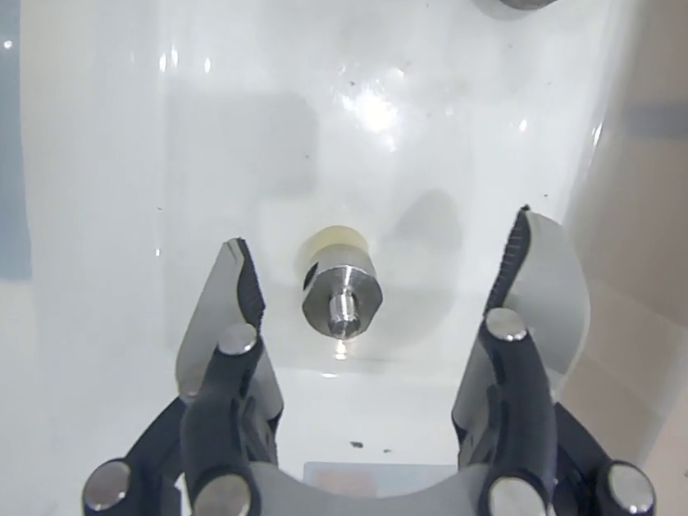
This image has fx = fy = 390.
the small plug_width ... 2.3 centimeters
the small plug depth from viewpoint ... 11.7 centimeters
